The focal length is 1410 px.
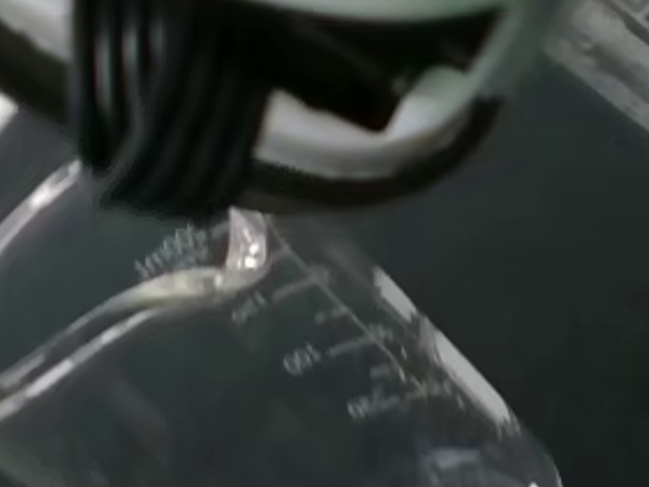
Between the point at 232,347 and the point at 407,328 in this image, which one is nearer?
the point at 232,347

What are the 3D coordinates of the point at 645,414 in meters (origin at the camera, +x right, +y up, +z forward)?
(0.058, -0.031, 0.251)

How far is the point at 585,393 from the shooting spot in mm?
266

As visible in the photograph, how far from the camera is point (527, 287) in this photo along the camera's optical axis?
11.95 inches

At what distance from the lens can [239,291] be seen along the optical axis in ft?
0.644

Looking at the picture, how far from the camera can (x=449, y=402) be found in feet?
0.783

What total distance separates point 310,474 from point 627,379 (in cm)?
7.0

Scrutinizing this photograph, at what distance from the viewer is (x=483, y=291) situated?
1.028 feet

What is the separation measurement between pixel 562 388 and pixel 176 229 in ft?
0.263

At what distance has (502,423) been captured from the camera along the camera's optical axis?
24.8cm

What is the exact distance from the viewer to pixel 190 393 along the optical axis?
0.674 ft

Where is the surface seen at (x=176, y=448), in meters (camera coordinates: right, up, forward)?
(-0.022, -0.030, 0.211)

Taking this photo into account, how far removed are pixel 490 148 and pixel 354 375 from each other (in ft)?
0.482

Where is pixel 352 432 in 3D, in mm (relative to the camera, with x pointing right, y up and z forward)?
(4, -31, 227)

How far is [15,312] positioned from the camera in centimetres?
24.8

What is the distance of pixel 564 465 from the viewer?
0.840 ft

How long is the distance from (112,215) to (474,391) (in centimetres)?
7.1

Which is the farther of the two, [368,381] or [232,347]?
[368,381]

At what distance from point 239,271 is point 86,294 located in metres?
0.069
